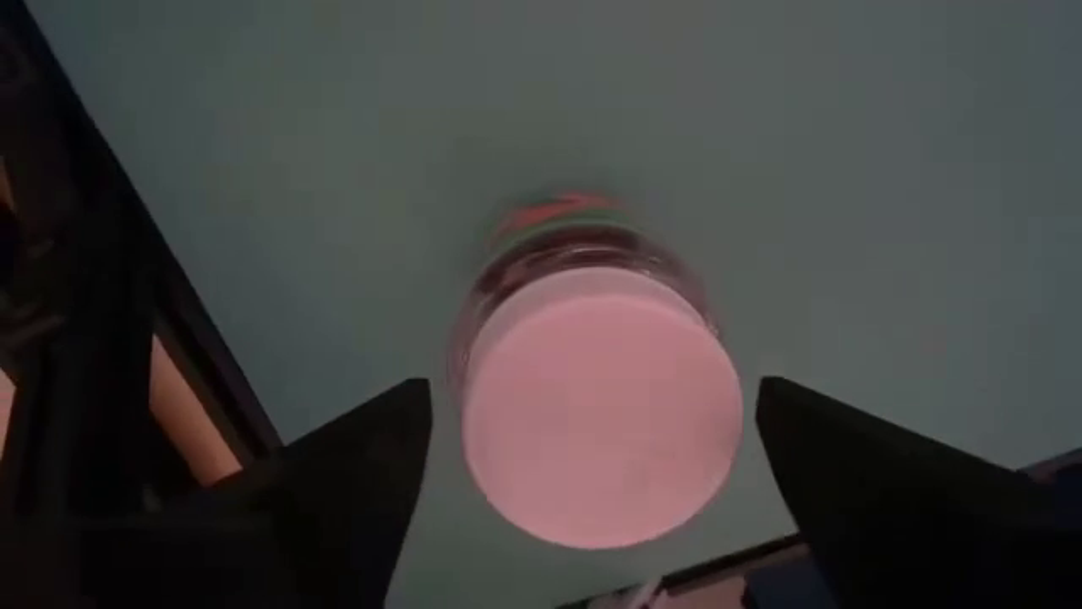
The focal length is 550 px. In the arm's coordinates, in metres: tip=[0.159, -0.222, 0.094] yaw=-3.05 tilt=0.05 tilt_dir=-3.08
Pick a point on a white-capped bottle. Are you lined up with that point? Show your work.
White-capped bottle: at (595, 422)
Going straight down, the gripper lands at: (596, 404)
Offset right in the image ≈ -0.002 m
Offset up in the image ≈ 0.007 m (as if seen from straight overhead; perspective puts the point's pixel below the landing spot)
Image right, in the arm's axes = (cos(yaw), sin(yaw)) = (cos(-3.05), sin(-3.05)) = (-0.996, -0.091)
Image up, in the arm's axes = (-sin(yaw), cos(yaw)) = (0.091, -0.996)
Move = offset right × image right + offset up × image up = -0.002 × (-0.996, -0.091) + 0.007 × (0.091, -0.996) = (0.003, -0.007) m
Target = tip + move = (0.159, -0.222) + (0.003, -0.007) = (0.162, -0.229) m
Distance to move = √(0.003² + (-0.007)²) = 0.008 m
Lined up (within 0.02 m)? 0.008 < 0.02, so yes
